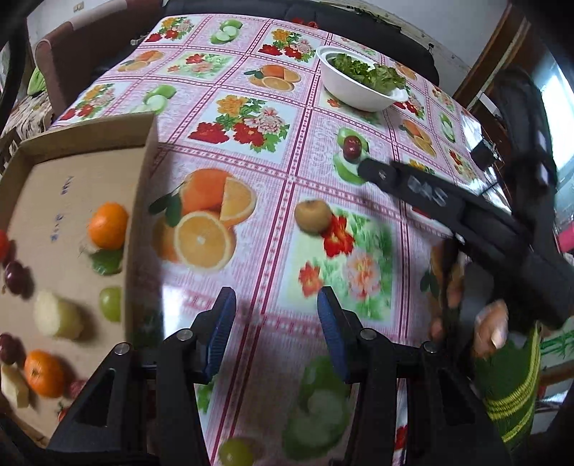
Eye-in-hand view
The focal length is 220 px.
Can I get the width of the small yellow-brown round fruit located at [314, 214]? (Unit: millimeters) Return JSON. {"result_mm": 27}
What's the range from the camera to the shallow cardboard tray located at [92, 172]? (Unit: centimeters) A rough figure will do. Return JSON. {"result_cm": 15}
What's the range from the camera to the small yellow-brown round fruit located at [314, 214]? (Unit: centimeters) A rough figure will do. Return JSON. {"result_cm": 16}
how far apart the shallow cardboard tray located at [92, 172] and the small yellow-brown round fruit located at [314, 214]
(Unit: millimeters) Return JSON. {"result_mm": 206}
